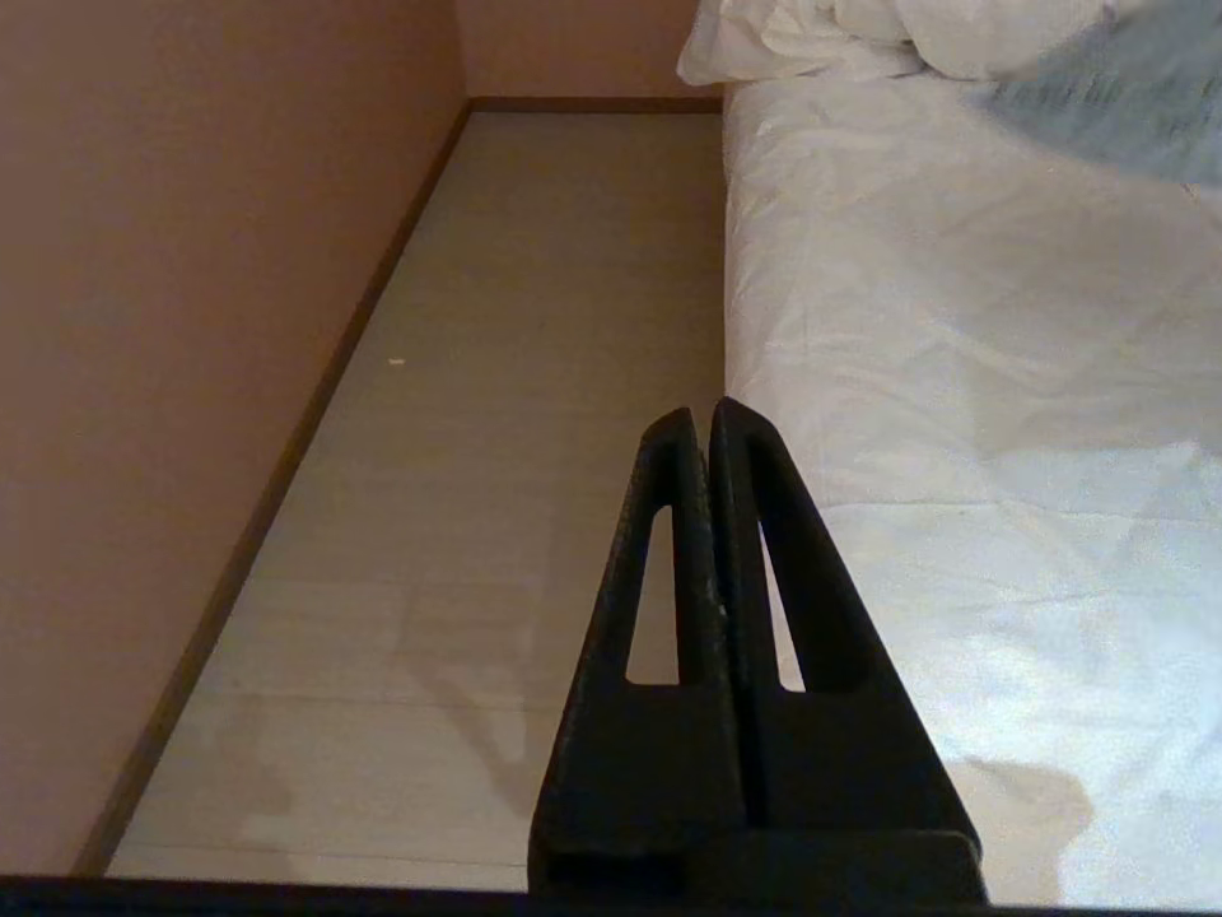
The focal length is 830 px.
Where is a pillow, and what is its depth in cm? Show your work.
Position in the image: (763, 40)
Edge pixels: (688, 42), (905, 42)
Span in the image = 905 − 688 = 217 px
Real span ≈ 31.4 cm
Depth = focal length × real span ÷ span in the image = 830 × 31.4 ÷ 217 = 120.1 cm
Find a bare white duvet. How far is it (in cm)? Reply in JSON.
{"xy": [1091, 371], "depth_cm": 66.6}
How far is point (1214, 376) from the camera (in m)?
0.661
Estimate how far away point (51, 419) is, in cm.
86.1
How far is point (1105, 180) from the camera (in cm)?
90.8
